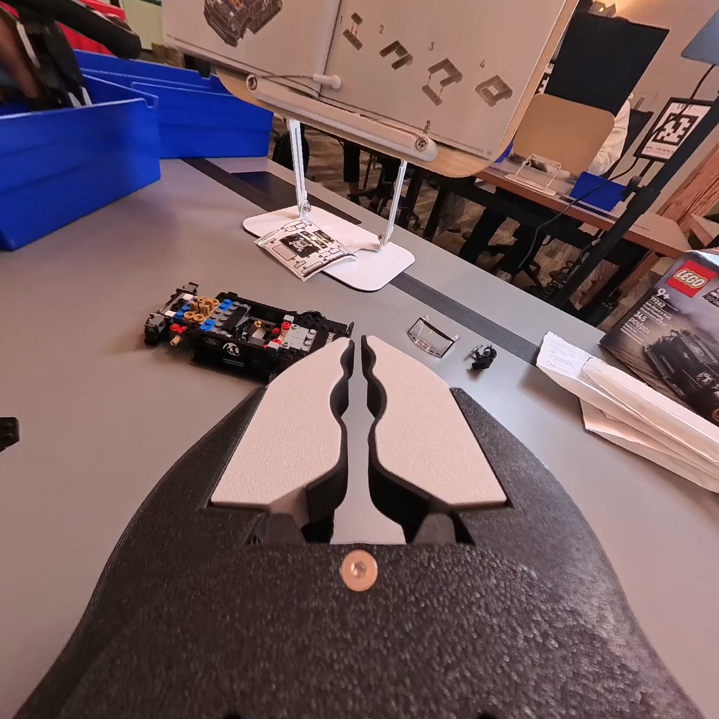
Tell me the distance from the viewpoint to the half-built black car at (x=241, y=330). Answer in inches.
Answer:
Somewhere near 10.0in.
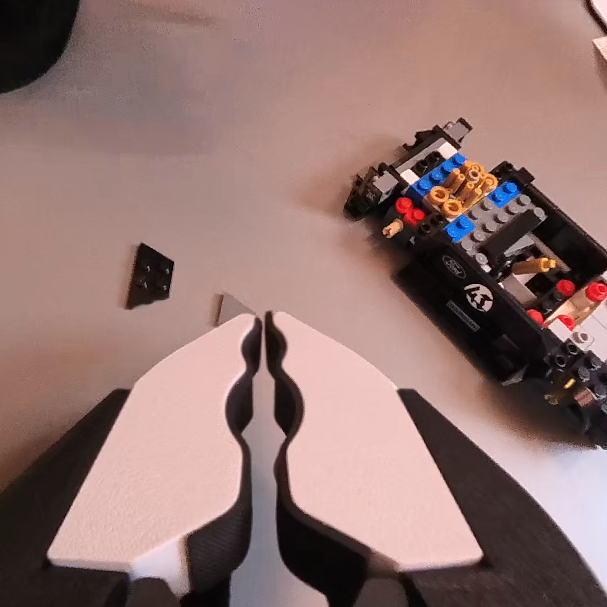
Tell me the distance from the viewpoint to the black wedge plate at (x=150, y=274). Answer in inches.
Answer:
Somewhere near 7.4in.
